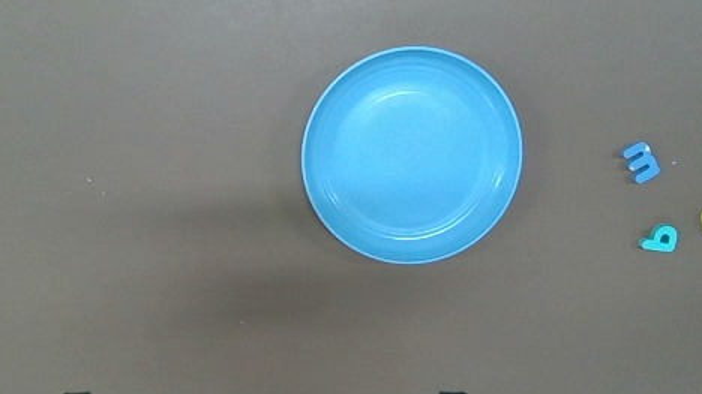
Input: How wide does the blue plate at (411, 158) measure in cm? Format: JSON
Output: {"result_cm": 19.5}
